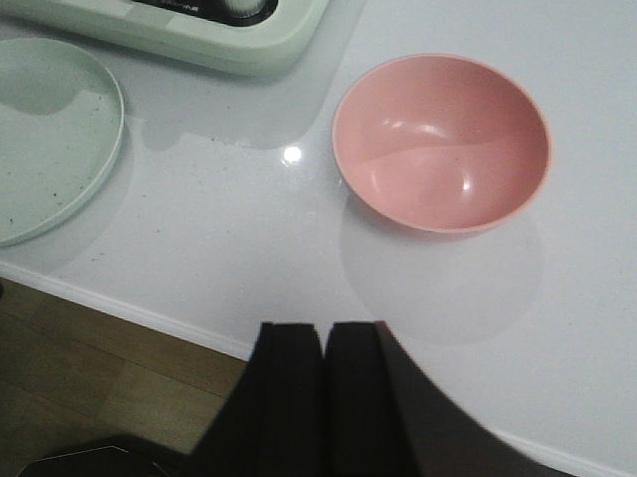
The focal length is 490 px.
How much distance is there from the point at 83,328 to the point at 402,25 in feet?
3.251

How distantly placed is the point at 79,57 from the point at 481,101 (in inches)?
12.12

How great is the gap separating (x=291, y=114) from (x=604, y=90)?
24.6 centimetres

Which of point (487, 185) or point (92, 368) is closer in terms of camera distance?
point (487, 185)

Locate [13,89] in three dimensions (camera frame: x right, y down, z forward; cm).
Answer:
(-24.3, -11.8, 39.3)

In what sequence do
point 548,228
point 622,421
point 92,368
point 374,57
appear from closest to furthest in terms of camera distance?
point 622,421 → point 548,228 → point 374,57 → point 92,368

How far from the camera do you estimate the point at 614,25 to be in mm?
420

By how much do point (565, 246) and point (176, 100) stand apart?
0.306m

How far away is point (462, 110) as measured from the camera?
33.6cm

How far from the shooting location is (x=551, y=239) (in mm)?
337

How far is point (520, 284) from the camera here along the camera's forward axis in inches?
12.77

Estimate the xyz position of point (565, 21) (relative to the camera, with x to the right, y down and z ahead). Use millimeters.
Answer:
(210, -185, 423)

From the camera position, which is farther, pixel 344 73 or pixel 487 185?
pixel 344 73

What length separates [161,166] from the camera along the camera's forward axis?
14.45 inches

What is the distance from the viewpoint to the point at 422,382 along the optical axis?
0.283 ft

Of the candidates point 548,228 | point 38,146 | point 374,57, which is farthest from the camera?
point 374,57

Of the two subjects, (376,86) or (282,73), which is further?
(282,73)

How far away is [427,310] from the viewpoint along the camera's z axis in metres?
0.318

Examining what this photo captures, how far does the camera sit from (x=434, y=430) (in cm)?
7.3

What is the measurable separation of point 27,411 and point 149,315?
0.933 meters

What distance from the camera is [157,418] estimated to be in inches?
40.74

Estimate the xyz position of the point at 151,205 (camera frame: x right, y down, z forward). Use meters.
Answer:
(-0.120, -0.024, 0.353)
